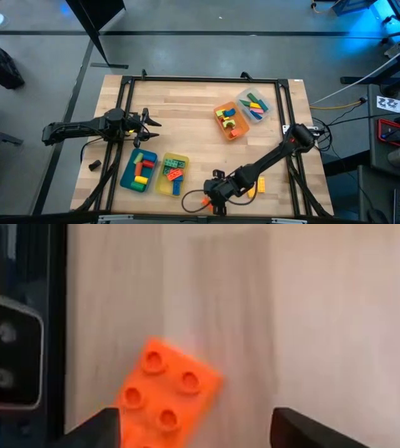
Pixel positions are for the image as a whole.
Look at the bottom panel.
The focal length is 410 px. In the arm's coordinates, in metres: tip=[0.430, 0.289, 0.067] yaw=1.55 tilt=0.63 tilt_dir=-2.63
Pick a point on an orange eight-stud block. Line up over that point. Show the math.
Orange eight-stud block: pixel (163, 422)
Where the gripper would land: (242, 428)
Error right in the image ≈ -0.027 m
Error up in the image ≈ 0.002 m
Image right, in the arm's axes = (cos(yaw), sin(yaw)) = (cos(1.55), sin(1.55)) = (0.021, 1.000)
Image up, in the arm's axes = (-sin(yaw), cos(yaw)) = (-1.000, 0.021)
Move = error right × image right + error up × image up = -0.027 × (0.021, 1.000) + 0.002 × (-1.000, 0.021) = (-0.003, -0.027) m
New position = tip + move = (0.430, 0.289) + (-0.003, -0.027) = (0.427, 0.262) m
Distance to move = √((-0.003)² + (-0.027)²) = 0.027 m
Lined up already (within 0.02 m)? 0.027 ≥ 0.02, so no
